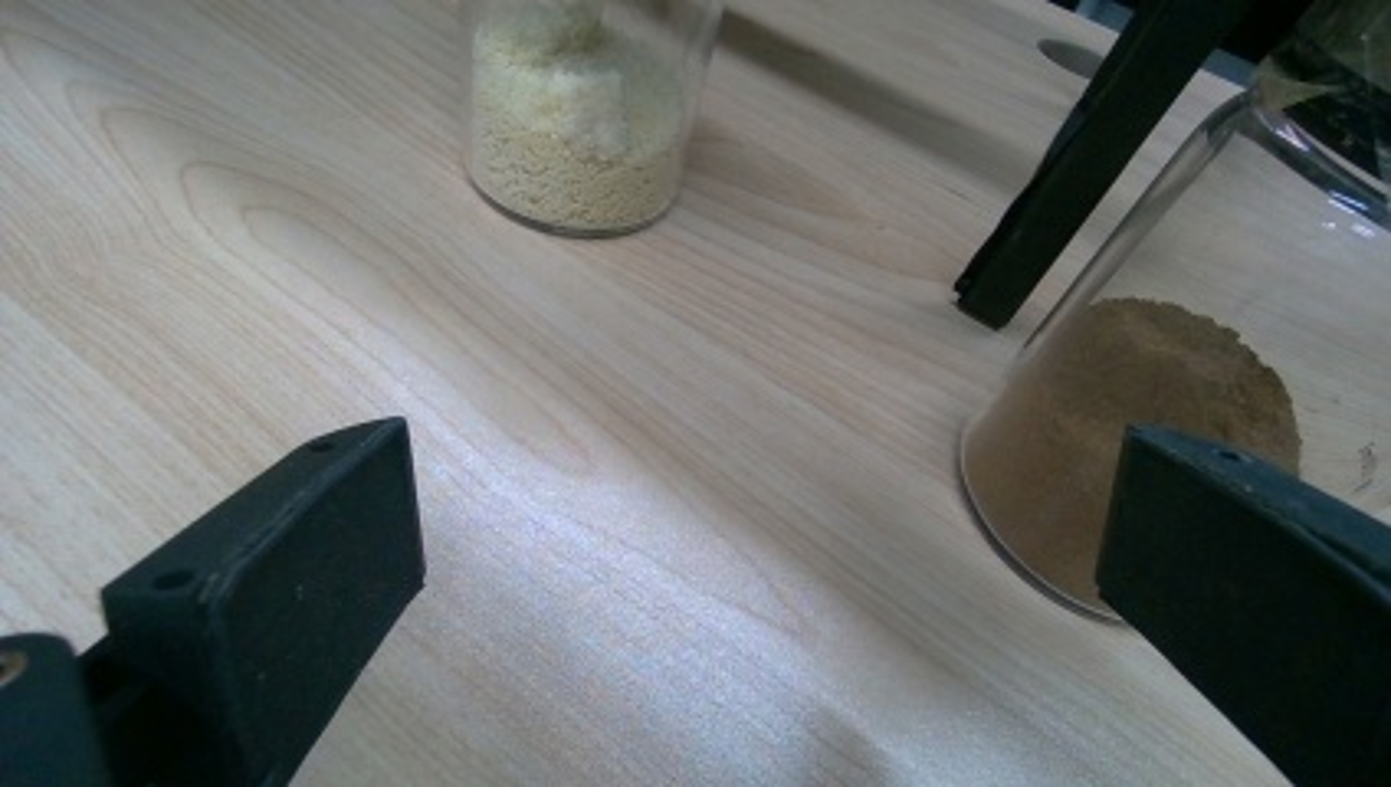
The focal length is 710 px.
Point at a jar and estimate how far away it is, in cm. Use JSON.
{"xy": [585, 67], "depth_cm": 15.2}
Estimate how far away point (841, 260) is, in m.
0.20
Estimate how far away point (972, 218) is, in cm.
23.3
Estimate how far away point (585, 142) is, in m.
0.16
